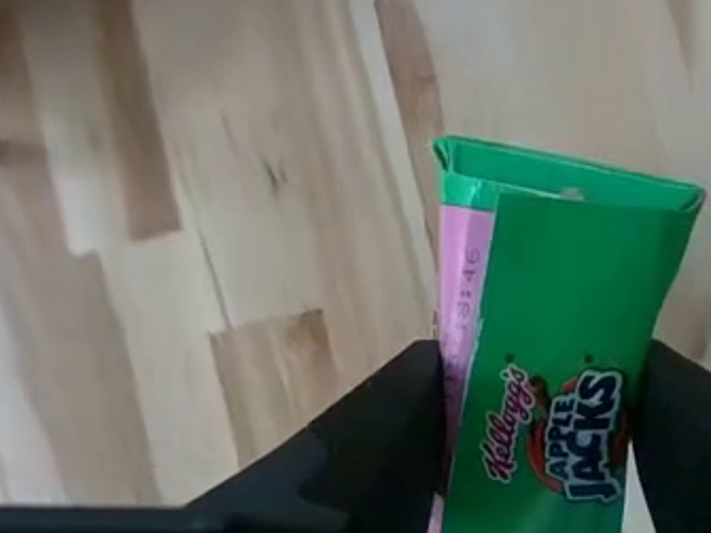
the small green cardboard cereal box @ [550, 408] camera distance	95 mm.
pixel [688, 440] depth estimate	76 mm.
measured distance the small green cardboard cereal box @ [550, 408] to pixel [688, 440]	22 mm.
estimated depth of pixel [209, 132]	266 mm.
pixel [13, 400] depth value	283 mm.
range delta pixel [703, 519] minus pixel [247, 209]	-192 mm.
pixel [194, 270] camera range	268 mm.
